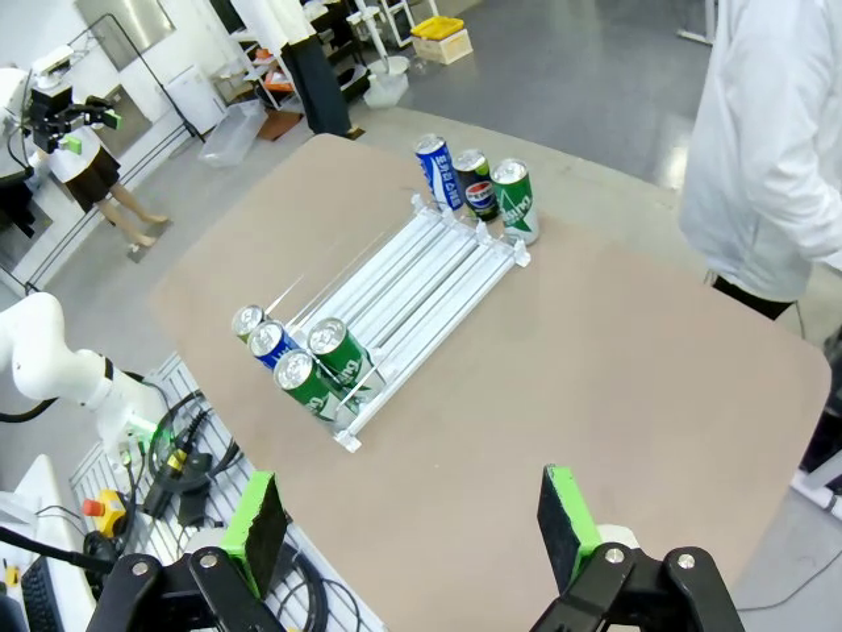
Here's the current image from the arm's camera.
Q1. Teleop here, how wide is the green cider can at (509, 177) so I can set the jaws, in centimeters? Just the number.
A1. 4.7

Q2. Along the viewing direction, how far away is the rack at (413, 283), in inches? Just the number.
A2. 28.9

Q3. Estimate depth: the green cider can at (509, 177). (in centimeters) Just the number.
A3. 61.7

